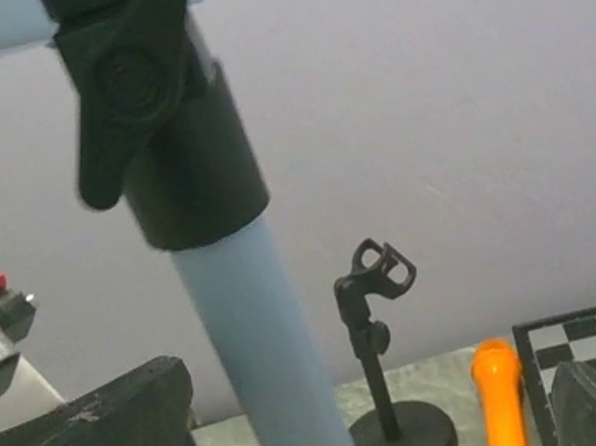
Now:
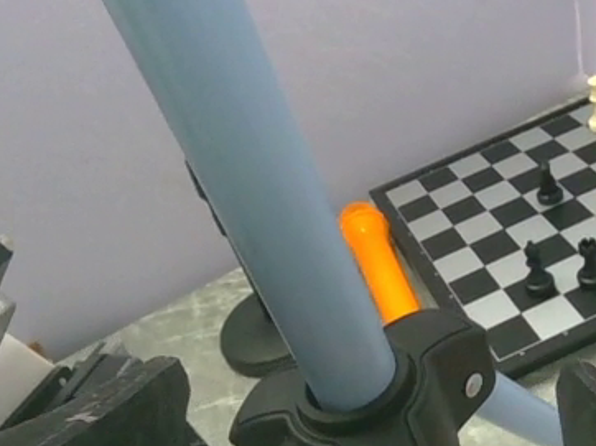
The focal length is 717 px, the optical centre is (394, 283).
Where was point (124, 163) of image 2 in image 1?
[291, 264]
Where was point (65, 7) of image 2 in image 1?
[265, 128]
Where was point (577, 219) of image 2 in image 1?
out of view
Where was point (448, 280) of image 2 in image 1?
hidden
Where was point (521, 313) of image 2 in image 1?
out of view
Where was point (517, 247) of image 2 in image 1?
out of view
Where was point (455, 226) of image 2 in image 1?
hidden
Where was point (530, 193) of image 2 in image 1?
out of view
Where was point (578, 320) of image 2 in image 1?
out of view
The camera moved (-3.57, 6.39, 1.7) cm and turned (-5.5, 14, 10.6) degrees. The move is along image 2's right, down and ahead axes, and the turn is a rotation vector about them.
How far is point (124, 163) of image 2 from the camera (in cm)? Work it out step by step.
In image 1: (291, 264)
Lens distortion: small
Without the rotation = (291, 264) rotated by (5.5, -14, -10.6) degrees = (93, 229)
Disparity in y = 229 - 163 = 66 px
Pixels from centre = 229 - 283 = -54 px
Depth = (focal length × move down - pixels from centre × move ahead) / disparity = (717 × 6.39 - (-54) × 1.7) / 66 = (4581.63 - (-91.8)) / 66 = 4673.43 / 66 = 70.8 cm
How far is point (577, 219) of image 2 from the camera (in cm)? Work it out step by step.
In image 1: out of view, so can't triangulate
Depth ≈ 62.1 cm
